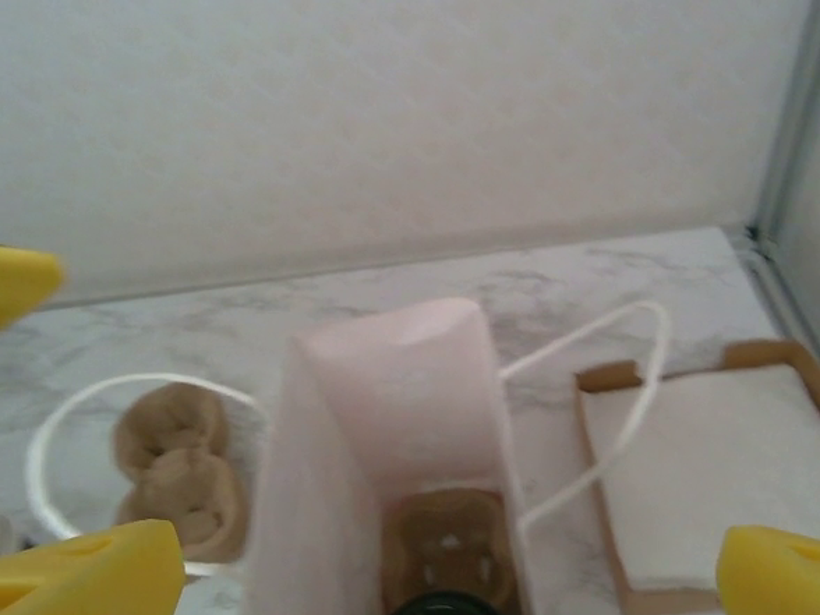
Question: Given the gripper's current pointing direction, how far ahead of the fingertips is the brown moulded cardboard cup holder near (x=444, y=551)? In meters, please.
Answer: 0.284 meters

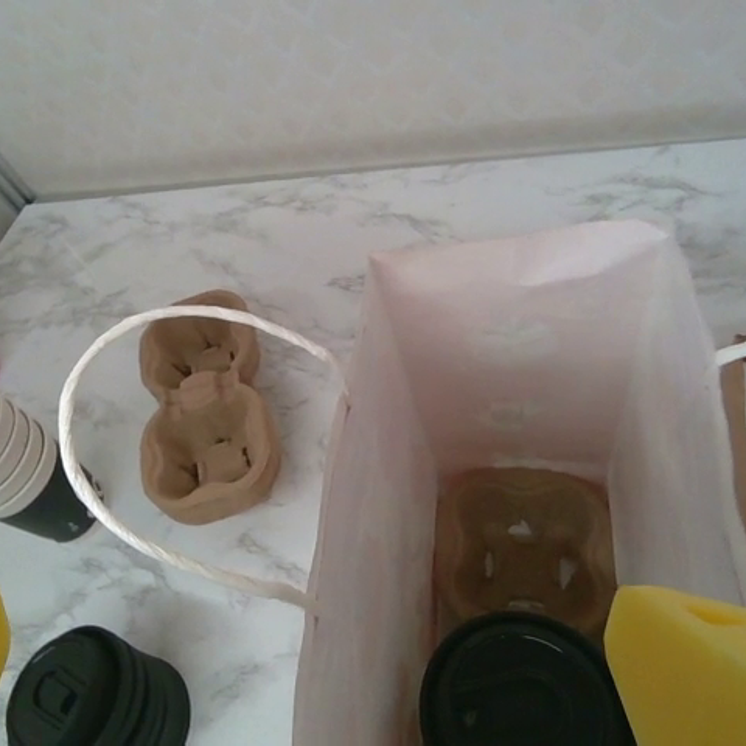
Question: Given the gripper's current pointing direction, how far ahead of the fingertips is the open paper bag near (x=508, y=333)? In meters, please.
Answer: 0.187 meters

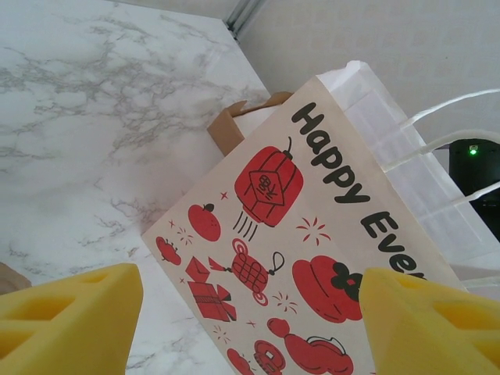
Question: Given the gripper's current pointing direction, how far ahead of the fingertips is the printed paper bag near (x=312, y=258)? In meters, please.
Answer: 0.095 meters

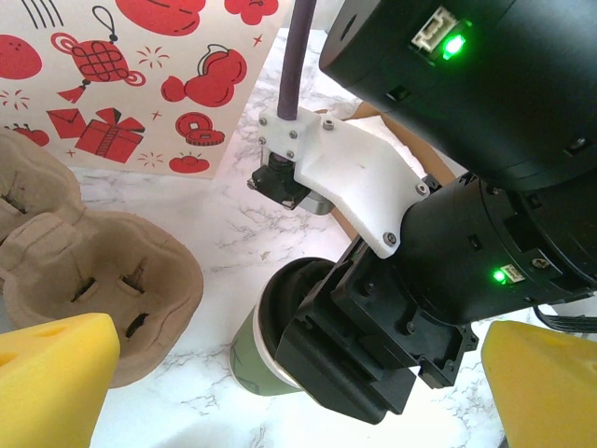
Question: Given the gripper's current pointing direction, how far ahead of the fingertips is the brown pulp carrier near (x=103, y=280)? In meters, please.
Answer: 0.148 meters

